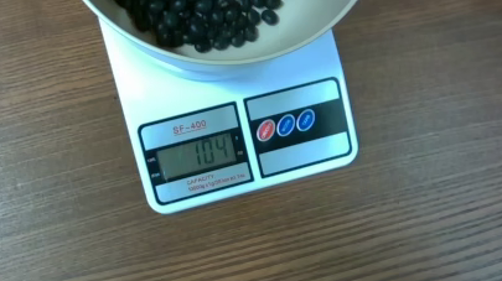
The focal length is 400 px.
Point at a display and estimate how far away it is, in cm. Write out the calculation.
Location: (205, 154)
Edges: (160, 165), (232, 146)
Apparent size = √((232 − 160)² + (165 − 146)²) = 74 px
True size ≈ 5.0 cm
Distance from the camera = focal length × true size / apparent size = 400 × 5.0 / 74 = 27.0 cm
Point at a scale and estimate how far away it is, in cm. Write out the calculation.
Location: (243, 129)
Edges: (125, 120), (341, 64)
Apparent size = √((341 − 125)² + (120 − 64)²) = 223 px
True size ≈ 15.2 cm
Distance from the camera = focal length × true size / apparent size = 400 × 15.2 / 223 = 27.3 cm
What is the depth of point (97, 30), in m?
0.284
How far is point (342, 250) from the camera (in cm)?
29.7
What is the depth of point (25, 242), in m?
0.278
